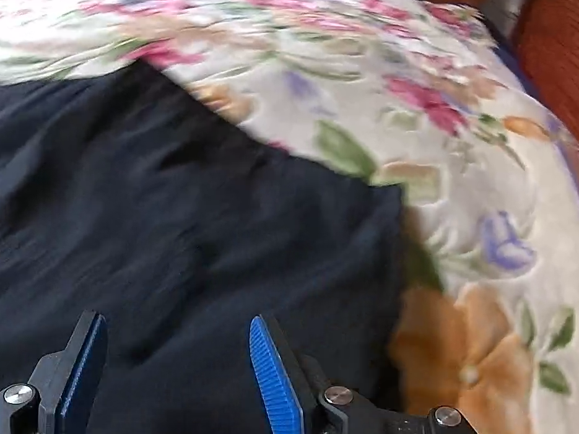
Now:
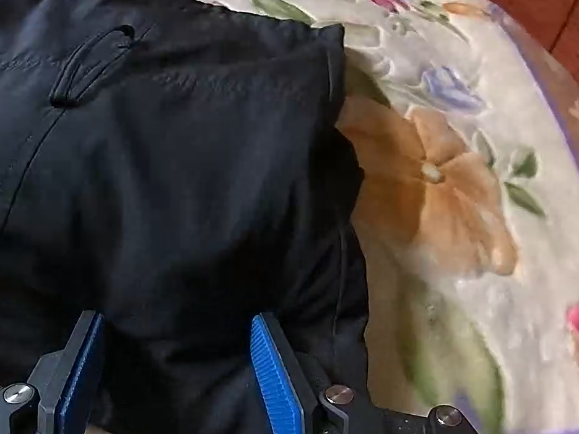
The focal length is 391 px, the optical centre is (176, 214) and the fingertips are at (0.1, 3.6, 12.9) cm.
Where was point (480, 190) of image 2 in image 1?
[512, 381]
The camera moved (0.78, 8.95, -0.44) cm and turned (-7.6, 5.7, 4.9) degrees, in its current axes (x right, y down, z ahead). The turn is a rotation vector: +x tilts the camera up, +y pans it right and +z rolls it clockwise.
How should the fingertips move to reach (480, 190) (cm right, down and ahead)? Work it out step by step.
In image 1: (512, 381)
Lens distortion: too large to triangulate
Depth ~ 20.8 cm
Right of the camera ~ 20.9 cm
Down from the camera ~ -1.6 cm
Offset = (right, down, depth) - fingertips = (20.9, -1.6, 20.8) - (0.1, 3.6, 12.9) = (20.8, -5.2, 7.9) cm
Between the fingers? no
